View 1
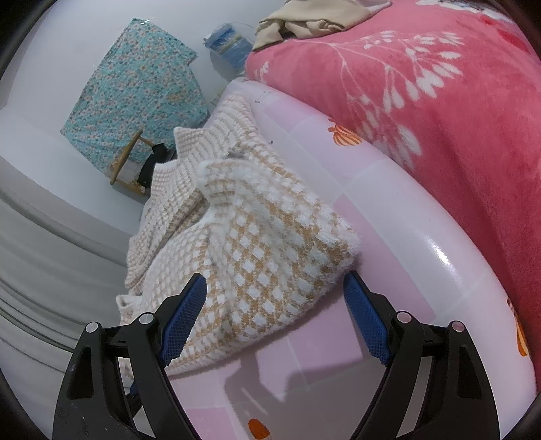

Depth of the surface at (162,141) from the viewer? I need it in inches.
60.6 inches
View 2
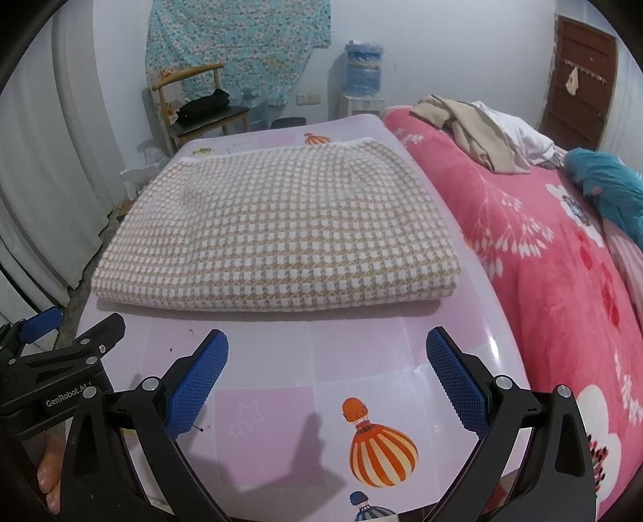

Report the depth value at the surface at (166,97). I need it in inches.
42.5 inches
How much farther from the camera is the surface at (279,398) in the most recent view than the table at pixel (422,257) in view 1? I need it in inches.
4.1 inches
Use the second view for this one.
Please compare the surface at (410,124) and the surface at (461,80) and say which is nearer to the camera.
the surface at (410,124)
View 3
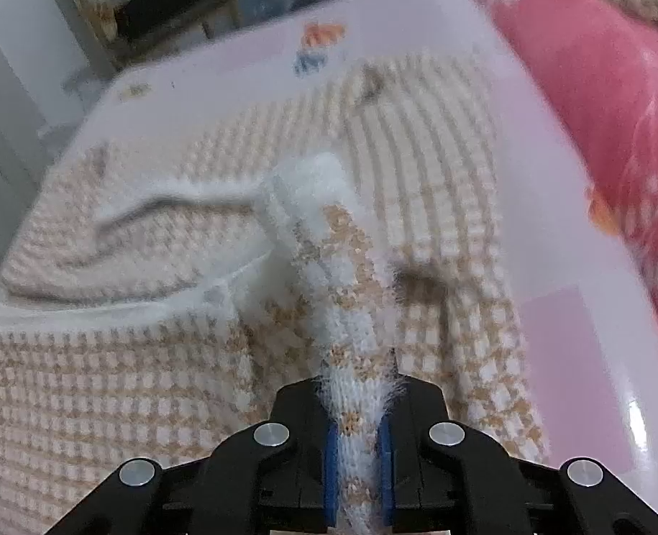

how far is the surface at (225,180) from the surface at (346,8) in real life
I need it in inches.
15.3 inches
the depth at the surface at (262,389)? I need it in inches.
5.6 inches
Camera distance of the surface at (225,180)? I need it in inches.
11.6 inches
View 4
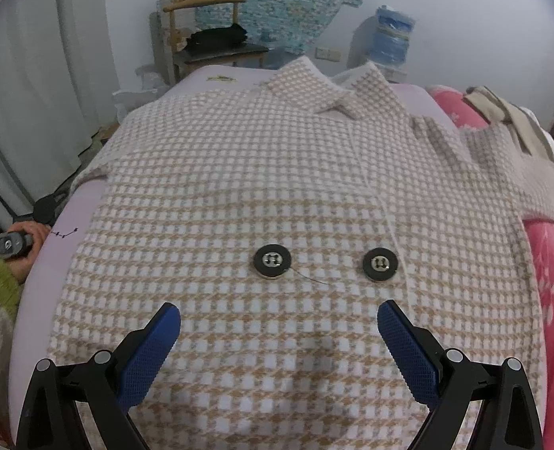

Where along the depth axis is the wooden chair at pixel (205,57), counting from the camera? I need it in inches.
33.5 inches
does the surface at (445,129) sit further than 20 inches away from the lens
no
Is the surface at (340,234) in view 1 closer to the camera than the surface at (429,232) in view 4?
yes
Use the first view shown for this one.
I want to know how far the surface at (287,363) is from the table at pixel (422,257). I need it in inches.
4.1 inches
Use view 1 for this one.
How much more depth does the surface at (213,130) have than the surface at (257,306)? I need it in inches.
6.2 inches
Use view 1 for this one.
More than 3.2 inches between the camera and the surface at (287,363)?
yes
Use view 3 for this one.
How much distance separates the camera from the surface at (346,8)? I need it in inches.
20.9 inches
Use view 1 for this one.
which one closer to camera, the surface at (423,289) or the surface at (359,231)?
the surface at (423,289)
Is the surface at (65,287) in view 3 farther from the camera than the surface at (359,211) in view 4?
yes
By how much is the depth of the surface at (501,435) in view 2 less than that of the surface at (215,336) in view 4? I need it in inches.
3.8 inches
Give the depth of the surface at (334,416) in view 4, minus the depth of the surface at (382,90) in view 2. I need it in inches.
-52.6 inches
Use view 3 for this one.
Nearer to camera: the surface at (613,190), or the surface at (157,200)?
the surface at (613,190)
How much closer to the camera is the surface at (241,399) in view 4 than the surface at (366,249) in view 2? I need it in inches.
5.4 inches
